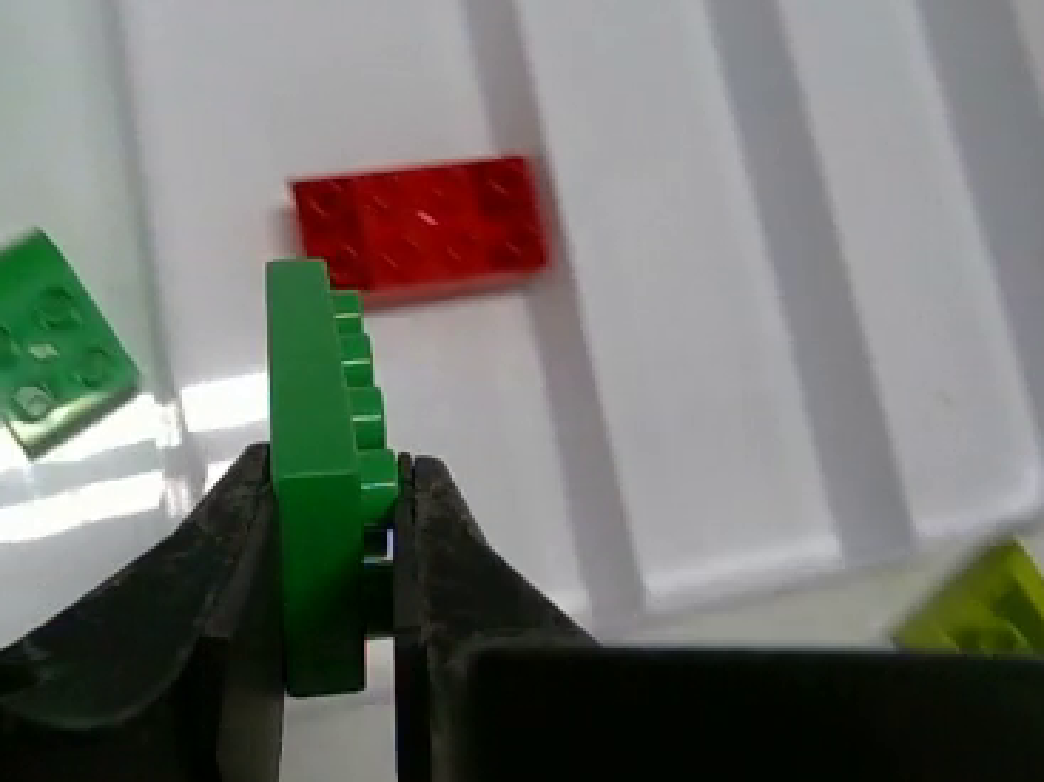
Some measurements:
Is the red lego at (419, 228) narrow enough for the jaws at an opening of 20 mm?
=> No
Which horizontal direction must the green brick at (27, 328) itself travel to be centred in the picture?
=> right
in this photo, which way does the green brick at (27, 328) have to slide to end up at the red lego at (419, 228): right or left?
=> right
